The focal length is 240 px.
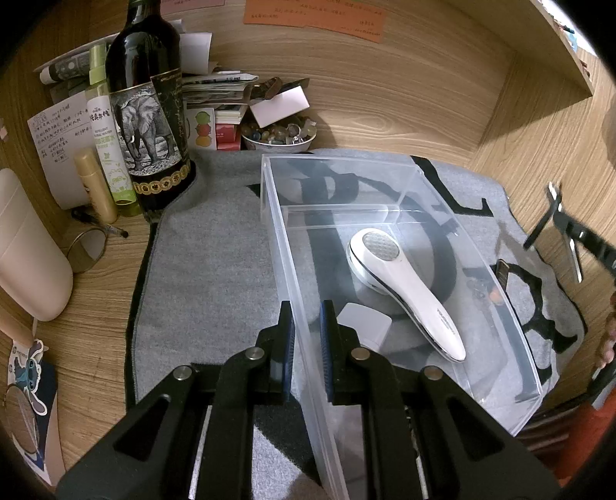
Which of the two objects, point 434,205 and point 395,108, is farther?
point 395,108

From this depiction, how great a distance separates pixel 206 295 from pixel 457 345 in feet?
0.706

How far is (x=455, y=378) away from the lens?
160mm

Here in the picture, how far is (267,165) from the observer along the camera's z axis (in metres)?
0.175

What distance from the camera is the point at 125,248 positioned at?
0.668 ft

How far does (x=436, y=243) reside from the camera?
0.219 metres

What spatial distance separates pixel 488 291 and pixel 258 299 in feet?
0.636

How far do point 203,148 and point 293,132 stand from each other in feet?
0.386

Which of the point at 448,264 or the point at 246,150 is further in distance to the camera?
the point at 246,150

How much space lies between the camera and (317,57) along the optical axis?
0.878 feet

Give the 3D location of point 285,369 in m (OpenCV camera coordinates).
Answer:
(-0.008, 0.042, 0.075)

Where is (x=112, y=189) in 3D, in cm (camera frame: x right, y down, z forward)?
(-22.8, -7.0, 19.7)

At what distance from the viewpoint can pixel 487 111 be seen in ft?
1.130

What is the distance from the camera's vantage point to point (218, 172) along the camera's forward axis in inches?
10.02

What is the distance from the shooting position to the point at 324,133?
14.77 inches

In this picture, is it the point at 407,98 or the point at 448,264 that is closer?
the point at 448,264

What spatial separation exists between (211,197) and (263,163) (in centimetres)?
9.3

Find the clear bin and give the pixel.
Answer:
(385, 169)
